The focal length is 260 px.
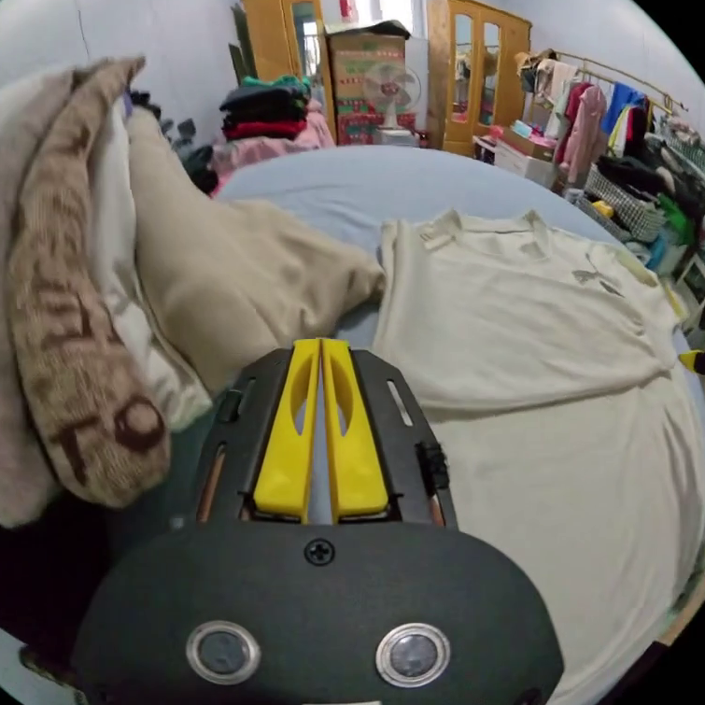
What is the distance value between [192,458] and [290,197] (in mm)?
513

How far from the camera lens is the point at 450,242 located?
0.38 m

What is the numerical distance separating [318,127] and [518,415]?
204.2cm

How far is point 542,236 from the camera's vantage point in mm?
401

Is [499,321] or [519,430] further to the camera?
[499,321]

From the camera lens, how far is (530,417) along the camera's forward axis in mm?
237

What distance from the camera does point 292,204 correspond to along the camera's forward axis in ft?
1.54

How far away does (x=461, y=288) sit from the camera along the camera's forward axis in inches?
12.98

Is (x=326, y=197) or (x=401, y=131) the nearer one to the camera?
(x=326, y=197)

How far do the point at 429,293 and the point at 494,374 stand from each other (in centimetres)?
12.7

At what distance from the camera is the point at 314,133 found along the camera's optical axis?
1216 mm

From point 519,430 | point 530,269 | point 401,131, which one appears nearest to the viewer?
point 519,430

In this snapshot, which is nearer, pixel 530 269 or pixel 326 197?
pixel 530 269

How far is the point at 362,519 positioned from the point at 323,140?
77.52 inches

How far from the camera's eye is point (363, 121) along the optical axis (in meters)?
1.94

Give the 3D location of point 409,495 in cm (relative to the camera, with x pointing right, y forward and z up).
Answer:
(1.6, 6.5, -3.8)

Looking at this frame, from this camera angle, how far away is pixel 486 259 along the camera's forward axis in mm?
364

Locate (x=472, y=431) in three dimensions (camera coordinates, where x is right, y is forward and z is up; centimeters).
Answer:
(11.4, 23.2, -7.4)

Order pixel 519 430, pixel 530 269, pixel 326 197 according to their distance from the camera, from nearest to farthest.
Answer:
pixel 519 430
pixel 530 269
pixel 326 197

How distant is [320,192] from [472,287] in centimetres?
37.1

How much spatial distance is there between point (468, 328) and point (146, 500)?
404 mm

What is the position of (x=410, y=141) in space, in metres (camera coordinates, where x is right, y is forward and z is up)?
(0.575, 1.891, 1.858)

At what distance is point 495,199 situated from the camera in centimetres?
48.6
